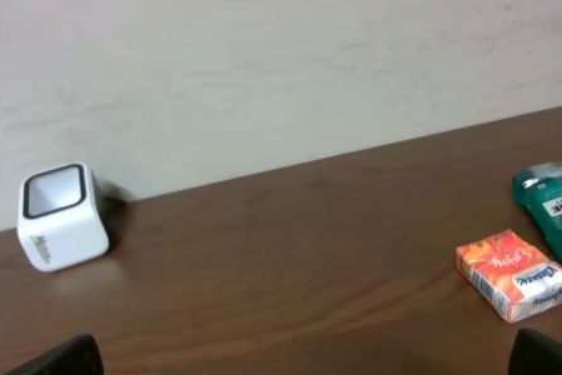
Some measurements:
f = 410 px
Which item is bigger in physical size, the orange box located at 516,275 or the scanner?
The scanner.

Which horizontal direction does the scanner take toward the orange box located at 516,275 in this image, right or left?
Right.

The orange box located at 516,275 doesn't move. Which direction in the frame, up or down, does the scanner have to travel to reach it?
Down.

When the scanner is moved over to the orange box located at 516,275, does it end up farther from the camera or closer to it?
Closer.

